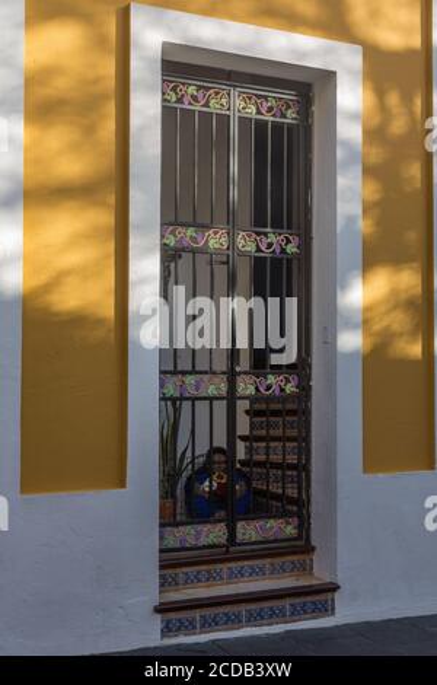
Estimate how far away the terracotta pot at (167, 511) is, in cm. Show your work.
Endpoints: (166, 498), (167, 523)
Actual span ≈ 15.1 cm
Span in pixels = √((167 − 166)² + (523 − 498)²) = 25 px
Focal length ≈ 960 px
Distance from the camera = focal length × actual span / span in pixels = 960 × 15.1 / 25 = 579.8 cm
